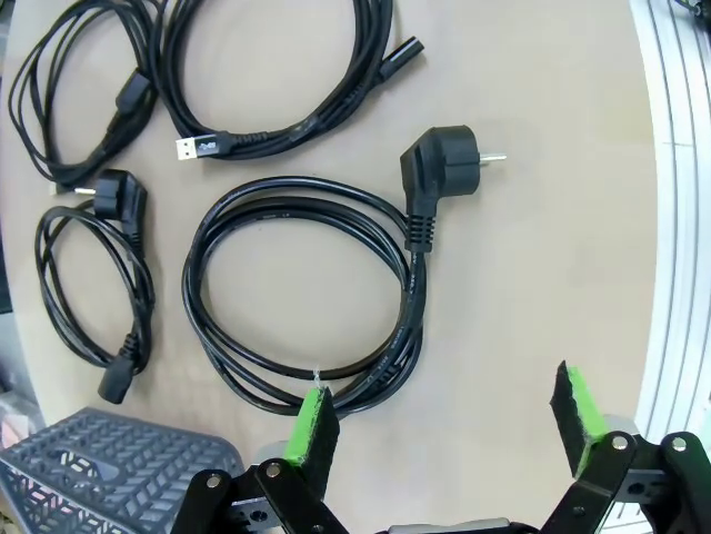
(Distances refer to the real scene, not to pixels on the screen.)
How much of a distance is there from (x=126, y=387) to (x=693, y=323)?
54.2cm

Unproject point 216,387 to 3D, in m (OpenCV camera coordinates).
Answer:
(-0.106, 0.086, 0.284)

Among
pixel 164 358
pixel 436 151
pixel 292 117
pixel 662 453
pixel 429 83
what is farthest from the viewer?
pixel 164 358

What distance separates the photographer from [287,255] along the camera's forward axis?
0.252 metres

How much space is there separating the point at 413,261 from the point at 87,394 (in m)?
0.347

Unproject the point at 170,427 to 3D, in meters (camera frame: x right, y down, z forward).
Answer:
(-0.158, 0.131, 0.301)

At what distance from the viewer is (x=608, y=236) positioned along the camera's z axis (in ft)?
0.677

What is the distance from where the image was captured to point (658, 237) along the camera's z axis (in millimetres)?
199

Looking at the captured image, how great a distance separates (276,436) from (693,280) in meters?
0.426

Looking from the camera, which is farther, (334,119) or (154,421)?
(154,421)

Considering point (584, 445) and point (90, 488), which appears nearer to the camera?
point (584, 445)

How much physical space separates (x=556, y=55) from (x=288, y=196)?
18.5 cm

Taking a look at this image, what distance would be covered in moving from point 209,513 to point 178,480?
19.6 centimetres

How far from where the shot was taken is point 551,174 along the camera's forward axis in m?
0.208

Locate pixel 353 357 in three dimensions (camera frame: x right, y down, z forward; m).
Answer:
(-0.002, 0.054, 0.255)

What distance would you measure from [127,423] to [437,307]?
0.286m

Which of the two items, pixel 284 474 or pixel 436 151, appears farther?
pixel 436 151

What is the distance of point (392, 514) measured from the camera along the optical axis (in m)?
0.273

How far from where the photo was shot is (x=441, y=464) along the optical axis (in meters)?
0.256

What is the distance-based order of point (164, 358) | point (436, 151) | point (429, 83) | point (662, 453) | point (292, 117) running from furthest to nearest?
1. point (164, 358)
2. point (292, 117)
3. point (429, 83)
4. point (436, 151)
5. point (662, 453)

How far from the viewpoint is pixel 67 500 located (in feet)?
0.596

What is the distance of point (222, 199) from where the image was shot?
24.2 centimetres

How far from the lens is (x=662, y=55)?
0.908 ft
